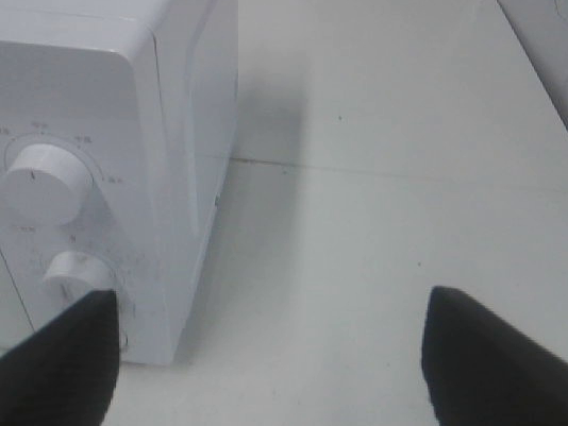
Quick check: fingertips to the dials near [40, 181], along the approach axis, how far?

About 0.135 meters.

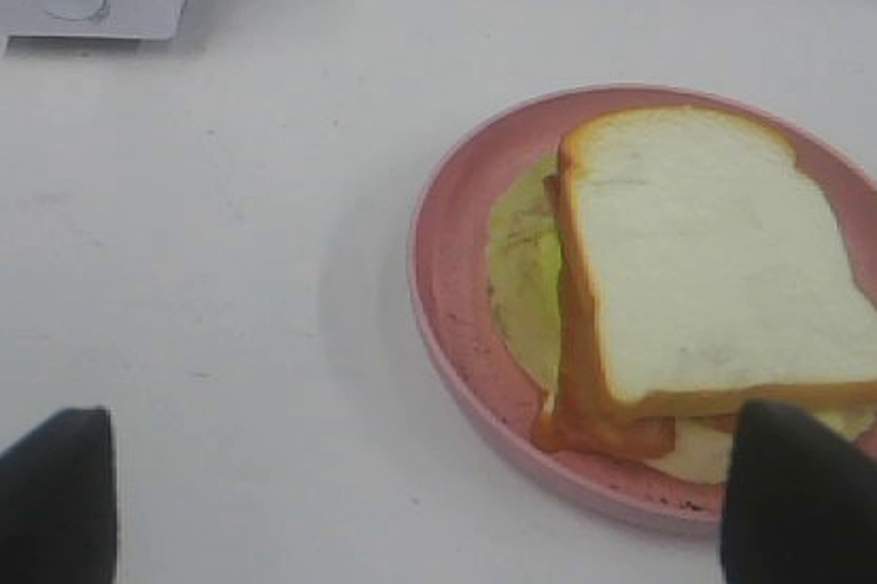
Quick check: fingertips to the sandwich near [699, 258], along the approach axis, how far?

About 0.252 meters.

